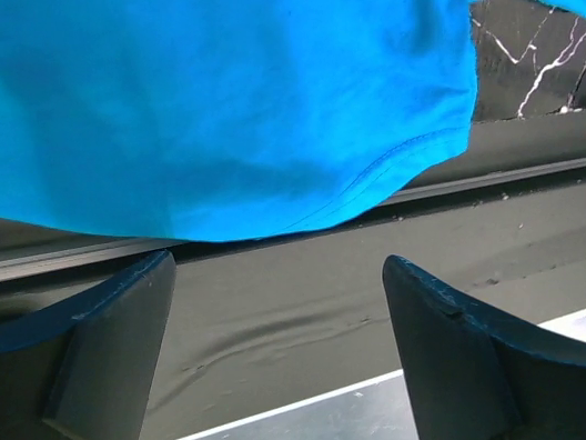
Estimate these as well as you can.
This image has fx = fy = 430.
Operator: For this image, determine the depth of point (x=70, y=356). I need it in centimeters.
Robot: Its depth is about 7.8 cm.
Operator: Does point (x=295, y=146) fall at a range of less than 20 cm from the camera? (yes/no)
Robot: yes
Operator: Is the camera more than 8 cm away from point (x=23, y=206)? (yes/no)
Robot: yes
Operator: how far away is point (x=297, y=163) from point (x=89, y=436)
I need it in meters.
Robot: Approximately 0.106 m.
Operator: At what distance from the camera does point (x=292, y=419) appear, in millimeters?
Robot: Somewhere near 261 mm.
